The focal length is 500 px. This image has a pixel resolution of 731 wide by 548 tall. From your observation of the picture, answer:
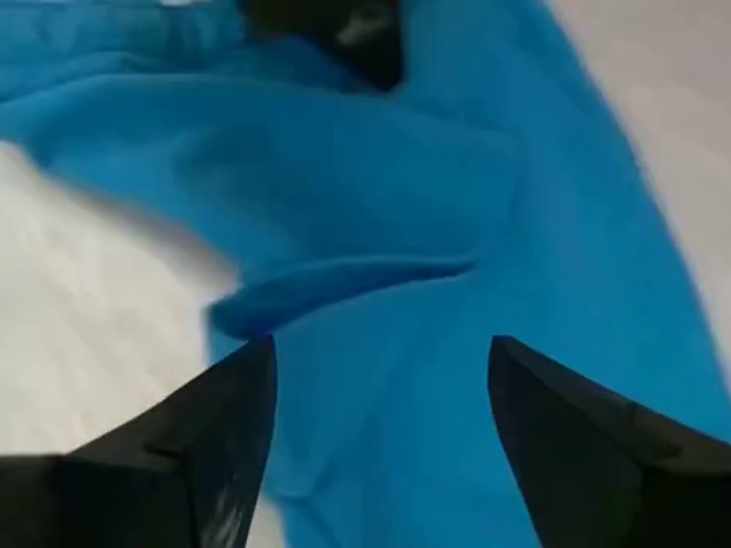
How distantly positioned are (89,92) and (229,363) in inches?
6.18

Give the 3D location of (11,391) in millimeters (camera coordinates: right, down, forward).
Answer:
(-131, 44, 172)

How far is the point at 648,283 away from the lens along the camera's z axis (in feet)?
0.676

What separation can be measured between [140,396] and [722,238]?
9.34 inches

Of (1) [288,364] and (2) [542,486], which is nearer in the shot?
(2) [542,486]

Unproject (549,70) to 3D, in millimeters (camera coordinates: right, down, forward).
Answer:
(81, -91, 224)

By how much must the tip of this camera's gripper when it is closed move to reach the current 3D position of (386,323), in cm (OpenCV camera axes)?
(0.4, 0.0, 8.3)

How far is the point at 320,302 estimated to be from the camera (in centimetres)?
19.0

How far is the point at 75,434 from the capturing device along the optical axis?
0.171 meters

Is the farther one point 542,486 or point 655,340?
point 655,340

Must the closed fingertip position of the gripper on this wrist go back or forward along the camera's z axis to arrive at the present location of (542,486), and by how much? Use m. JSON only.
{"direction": "back", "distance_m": 0.025}

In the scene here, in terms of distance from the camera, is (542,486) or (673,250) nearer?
(542,486)

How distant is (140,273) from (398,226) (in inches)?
4.05

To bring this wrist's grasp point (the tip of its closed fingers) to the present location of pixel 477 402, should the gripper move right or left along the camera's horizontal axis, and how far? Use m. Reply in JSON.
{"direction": "right", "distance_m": 0.038}

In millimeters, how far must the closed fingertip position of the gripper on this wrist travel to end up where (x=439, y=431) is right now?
88

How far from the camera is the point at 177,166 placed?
188 mm

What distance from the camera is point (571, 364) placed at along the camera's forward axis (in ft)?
0.647

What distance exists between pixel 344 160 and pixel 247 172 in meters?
0.040

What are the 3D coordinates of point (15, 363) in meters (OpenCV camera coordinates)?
(-0.131, 0.033, 0.174)

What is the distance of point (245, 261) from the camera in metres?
0.186

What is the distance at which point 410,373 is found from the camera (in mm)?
189

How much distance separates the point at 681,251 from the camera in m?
0.209

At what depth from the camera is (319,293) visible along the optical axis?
0.620 ft

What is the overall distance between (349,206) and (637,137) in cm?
12.9

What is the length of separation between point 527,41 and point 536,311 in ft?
0.400
